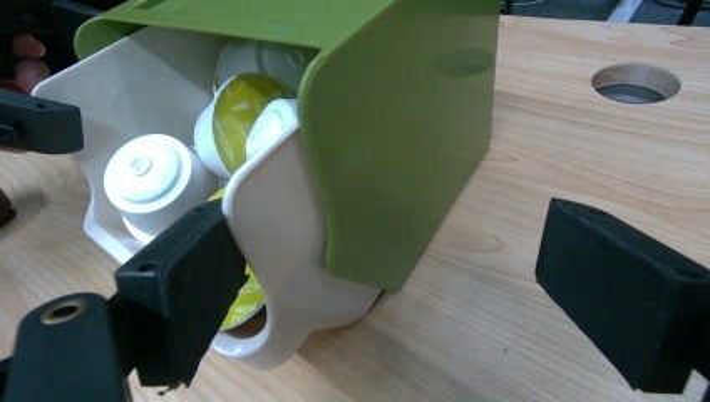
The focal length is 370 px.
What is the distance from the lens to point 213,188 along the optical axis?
0.167m

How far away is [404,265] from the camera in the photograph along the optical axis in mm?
176

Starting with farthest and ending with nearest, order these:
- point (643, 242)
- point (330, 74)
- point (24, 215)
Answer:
point (24, 215) > point (330, 74) > point (643, 242)

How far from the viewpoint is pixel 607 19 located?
144.0cm

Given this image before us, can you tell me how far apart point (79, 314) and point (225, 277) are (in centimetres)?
2.7

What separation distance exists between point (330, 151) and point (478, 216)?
0.430ft

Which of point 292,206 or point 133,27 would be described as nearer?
point 292,206

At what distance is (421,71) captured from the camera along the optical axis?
0.129 metres

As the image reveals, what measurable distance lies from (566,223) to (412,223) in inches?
3.45

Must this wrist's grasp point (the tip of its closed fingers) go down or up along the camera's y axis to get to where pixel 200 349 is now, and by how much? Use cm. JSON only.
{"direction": "down", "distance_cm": 2.2}

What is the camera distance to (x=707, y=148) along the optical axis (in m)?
0.200

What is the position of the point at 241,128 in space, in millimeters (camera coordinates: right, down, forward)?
(-47, -30, 152)

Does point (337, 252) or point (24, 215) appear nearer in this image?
point (337, 252)

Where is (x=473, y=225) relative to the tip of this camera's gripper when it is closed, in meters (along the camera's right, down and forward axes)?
(0.056, 0.007, 0.087)

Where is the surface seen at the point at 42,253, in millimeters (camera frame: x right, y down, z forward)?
(-226, 39, 262)

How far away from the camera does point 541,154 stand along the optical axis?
222mm

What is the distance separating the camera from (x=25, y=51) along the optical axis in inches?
7.88

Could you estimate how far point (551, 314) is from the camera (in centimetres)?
16.0

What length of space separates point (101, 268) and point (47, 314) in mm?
221

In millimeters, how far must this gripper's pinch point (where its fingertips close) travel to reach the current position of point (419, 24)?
66

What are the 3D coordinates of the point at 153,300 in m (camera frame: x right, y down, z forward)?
(-0.033, 0.016, 0.060)

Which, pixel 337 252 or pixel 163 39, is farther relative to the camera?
pixel 163 39

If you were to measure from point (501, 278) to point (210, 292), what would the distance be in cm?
14.5

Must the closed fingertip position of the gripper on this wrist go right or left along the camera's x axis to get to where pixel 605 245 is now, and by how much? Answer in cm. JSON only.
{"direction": "right", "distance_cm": 4.1}

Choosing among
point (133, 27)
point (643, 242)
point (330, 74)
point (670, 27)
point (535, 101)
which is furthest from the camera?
point (670, 27)

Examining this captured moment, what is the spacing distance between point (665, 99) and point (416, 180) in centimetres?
19.6

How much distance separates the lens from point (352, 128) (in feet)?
0.347
